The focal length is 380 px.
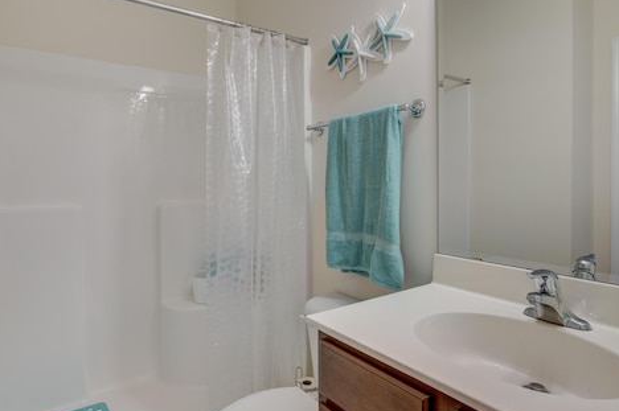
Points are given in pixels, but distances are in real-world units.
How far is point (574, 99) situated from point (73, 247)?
2.18 m

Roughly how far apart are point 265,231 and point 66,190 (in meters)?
1.10

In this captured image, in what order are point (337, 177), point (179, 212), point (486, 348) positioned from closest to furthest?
point (486, 348)
point (337, 177)
point (179, 212)

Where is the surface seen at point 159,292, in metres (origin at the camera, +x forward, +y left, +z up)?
(2.17, 0.84, -0.49)

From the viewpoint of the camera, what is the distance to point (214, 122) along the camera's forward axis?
1.56 metres

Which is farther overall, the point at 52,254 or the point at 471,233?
the point at 52,254

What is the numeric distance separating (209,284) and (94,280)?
0.87 meters

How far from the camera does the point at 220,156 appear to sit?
155 cm

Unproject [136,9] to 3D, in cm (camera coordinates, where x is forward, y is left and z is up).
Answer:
(216, 99, 113)

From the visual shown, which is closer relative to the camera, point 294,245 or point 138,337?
point 294,245

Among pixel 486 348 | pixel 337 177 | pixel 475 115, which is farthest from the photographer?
pixel 337 177

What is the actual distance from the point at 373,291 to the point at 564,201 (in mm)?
763

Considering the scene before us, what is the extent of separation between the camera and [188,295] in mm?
2213

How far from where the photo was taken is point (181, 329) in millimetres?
2044

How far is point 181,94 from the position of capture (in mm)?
2201

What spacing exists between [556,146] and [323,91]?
102 cm

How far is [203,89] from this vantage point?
88.7 inches

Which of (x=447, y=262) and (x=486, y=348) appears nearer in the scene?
(x=486, y=348)

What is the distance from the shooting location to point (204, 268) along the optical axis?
222 centimetres

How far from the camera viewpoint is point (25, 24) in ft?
6.15

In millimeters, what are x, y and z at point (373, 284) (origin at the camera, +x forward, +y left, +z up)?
(1529, -258, -316)

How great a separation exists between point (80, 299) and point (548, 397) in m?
2.07

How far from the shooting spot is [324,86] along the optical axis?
173cm
